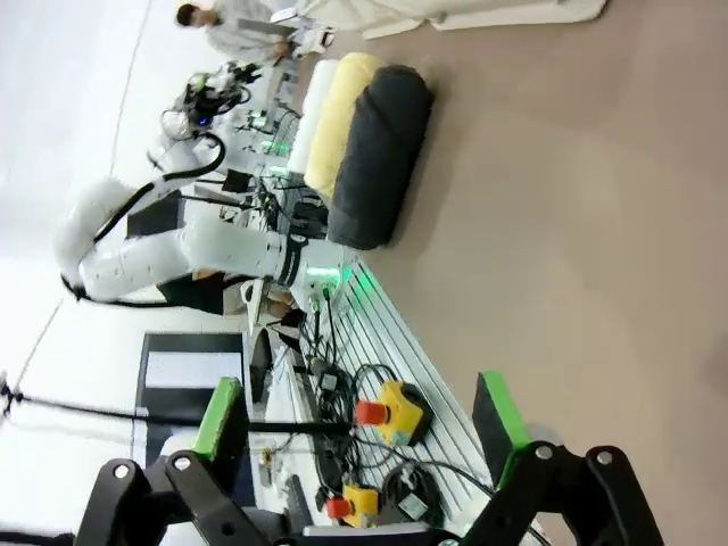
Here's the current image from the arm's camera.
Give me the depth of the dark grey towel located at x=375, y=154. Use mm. The dark grey towel located at x=375, y=154 lies at roughly 421 mm from the camera.
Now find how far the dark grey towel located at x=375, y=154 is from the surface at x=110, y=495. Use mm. The surface at x=110, y=495 and the dark grey towel located at x=375, y=154 are 400 mm apart.
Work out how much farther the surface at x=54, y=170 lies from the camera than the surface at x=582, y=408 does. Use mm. The range offset of the surface at x=54, y=170 beyond the surface at x=582, y=408 is 3963 mm.
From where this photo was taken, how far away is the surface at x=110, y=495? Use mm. The range from the camera to the surface at x=110, y=495 is 71 mm.
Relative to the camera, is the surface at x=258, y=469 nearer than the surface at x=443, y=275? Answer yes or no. No
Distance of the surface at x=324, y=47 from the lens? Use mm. The scene depth at the surface at x=324, y=47 is 1844 mm.
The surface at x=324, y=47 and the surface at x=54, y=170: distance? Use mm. The distance separating the surface at x=324, y=47 and the surface at x=54, y=170 is roughly 4518 mm.
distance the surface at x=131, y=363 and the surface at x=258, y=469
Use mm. Between the surface at x=131, y=363 and the surface at x=258, y=469, the distance is 3014 mm.
